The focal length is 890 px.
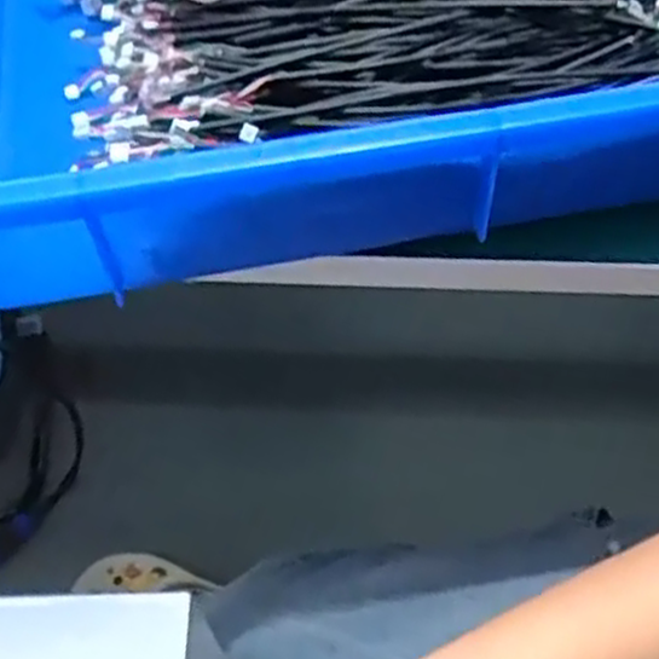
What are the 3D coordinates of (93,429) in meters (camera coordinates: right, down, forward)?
(-0.291, 0.123, 1.124)

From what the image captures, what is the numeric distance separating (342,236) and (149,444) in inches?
32.95

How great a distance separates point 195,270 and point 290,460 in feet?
2.713

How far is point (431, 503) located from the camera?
1.174 metres

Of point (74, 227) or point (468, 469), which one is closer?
point (74, 227)

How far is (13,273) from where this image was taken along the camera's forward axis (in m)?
0.334

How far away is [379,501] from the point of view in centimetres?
117.5

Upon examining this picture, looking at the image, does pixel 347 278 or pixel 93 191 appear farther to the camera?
pixel 347 278

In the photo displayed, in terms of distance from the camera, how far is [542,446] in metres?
1.119

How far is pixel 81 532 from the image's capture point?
1.149 metres

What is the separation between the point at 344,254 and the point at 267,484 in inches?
33.14

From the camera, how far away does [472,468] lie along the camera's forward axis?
114.8 cm

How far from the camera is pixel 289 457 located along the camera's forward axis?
3.810ft

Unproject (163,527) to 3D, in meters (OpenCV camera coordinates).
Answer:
(-0.212, 0.254, 1.170)

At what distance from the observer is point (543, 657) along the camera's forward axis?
1.108 ft

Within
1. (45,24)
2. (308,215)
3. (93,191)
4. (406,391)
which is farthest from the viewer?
(406,391)

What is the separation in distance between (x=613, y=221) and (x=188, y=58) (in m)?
0.205

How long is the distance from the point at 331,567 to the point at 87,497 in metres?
0.638

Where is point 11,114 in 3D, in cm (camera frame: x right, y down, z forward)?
(-15.1, -10.3, 42.6)

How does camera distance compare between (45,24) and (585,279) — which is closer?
(585,279)

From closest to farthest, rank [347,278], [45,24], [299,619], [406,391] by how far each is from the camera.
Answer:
[347,278] → [45,24] → [299,619] → [406,391]

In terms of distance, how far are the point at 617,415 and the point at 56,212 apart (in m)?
0.905

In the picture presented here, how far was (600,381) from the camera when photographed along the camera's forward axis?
3.452 feet
